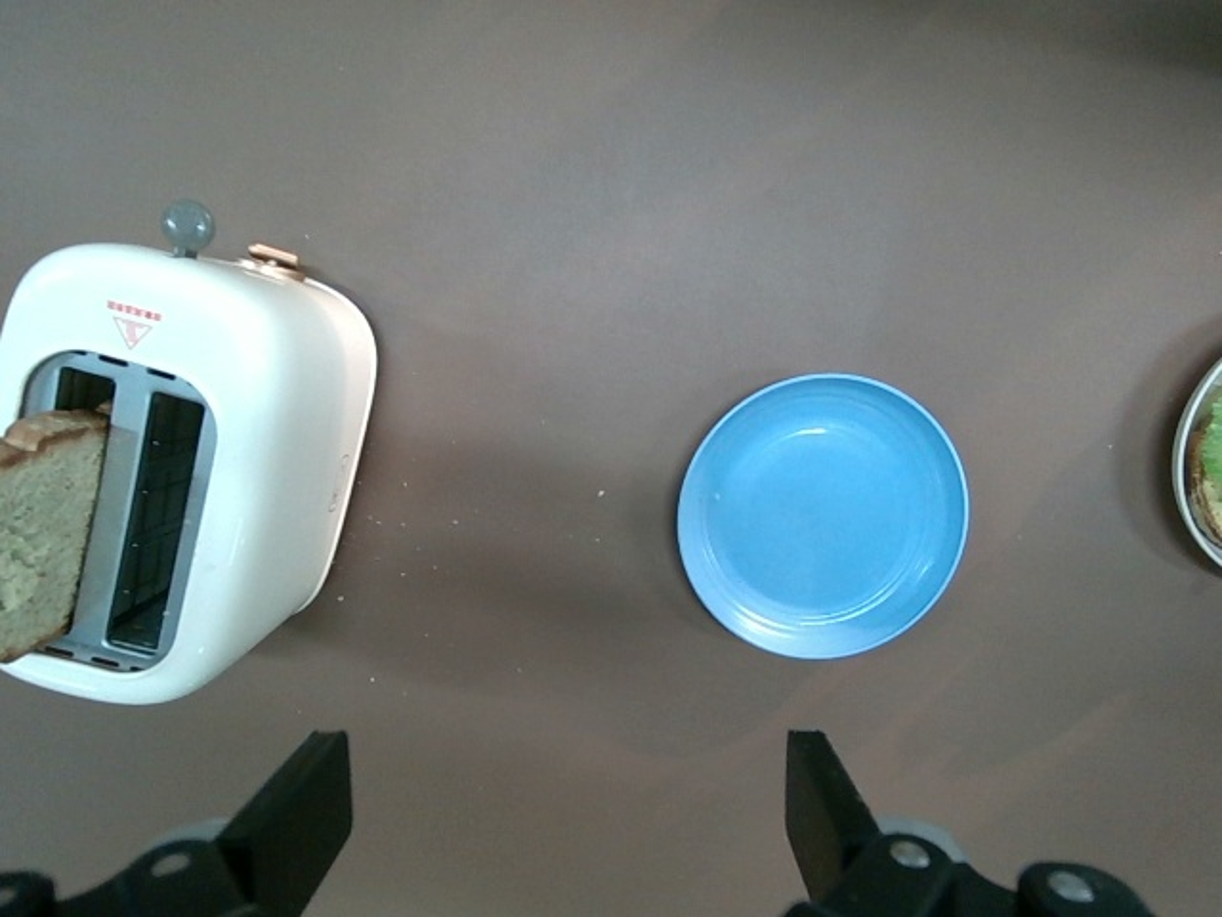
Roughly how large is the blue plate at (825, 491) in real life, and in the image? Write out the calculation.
True size ≈ 20.0 cm
Edges: (678, 516), (967, 516)
Size in the image = 967 − 678 = 289 px
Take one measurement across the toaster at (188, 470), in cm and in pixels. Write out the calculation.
True size ≈ 23.8 cm
Edges: (188, 203), (188, 692)
Size in the image = 692 − 203 = 489 px
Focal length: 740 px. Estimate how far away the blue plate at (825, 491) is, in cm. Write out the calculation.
Depth = focal length × true size ÷ size in the image = 740 × 20.0 ÷ 289 = 51.2 cm
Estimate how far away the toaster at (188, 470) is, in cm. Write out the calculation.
Depth = focal length × true size ÷ size in the image = 740 × 23.8 ÷ 489 = 36.0 cm
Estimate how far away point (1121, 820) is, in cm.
58.0
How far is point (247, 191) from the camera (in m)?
0.478
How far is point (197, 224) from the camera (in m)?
0.348
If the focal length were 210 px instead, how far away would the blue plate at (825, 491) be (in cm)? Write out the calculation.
Depth = focal length × true size ÷ size in the image = 210 × 20.0 ÷ 289 = 14.5 cm
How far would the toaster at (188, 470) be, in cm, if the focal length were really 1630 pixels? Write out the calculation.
Depth = focal length × true size ÷ size in the image = 1630 × 23.8 ÷ 489 = 79.3 cm
